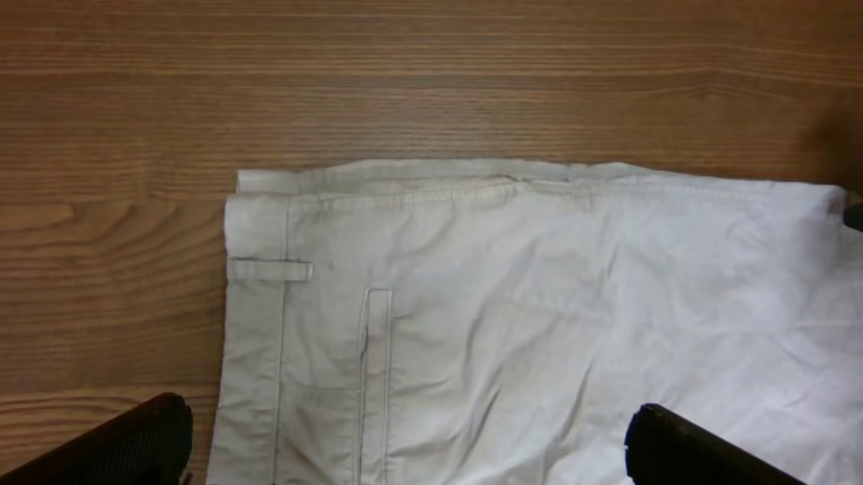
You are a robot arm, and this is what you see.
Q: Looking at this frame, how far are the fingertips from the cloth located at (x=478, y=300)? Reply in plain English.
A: 25.1 cm from the fingertips.
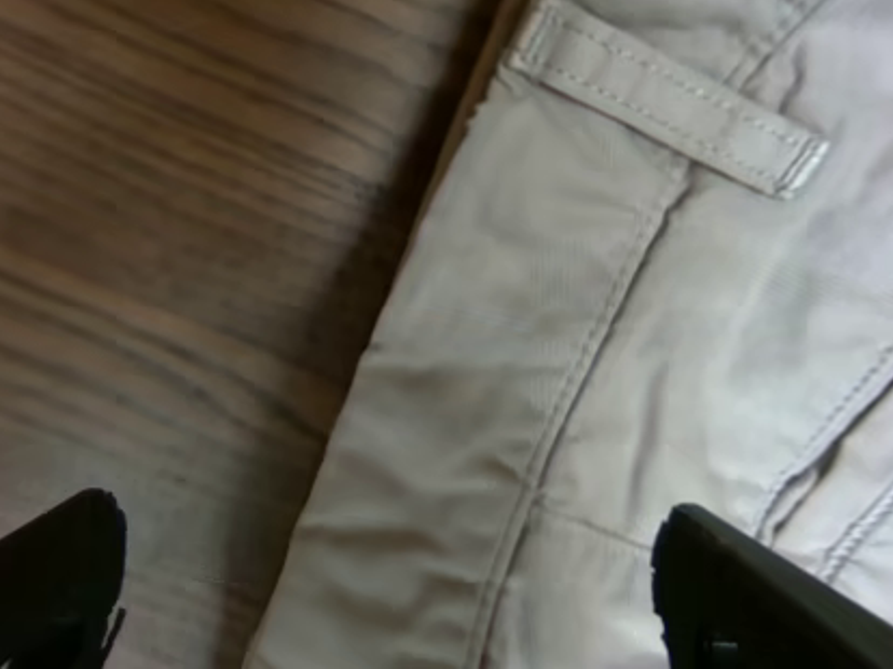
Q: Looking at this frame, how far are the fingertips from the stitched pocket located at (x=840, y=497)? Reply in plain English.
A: 11.2 cm from the fingertips.
